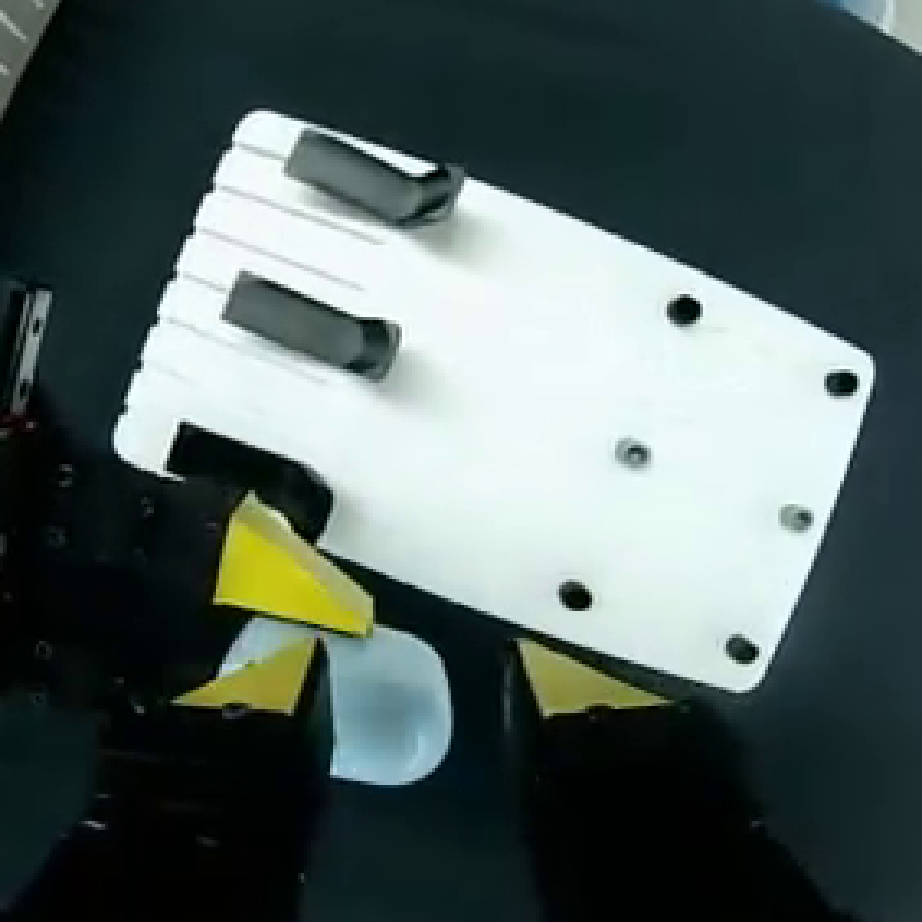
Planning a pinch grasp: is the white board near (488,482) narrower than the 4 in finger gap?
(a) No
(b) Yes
(a) No
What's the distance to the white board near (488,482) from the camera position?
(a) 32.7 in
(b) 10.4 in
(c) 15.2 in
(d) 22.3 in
(b) 10.4 in
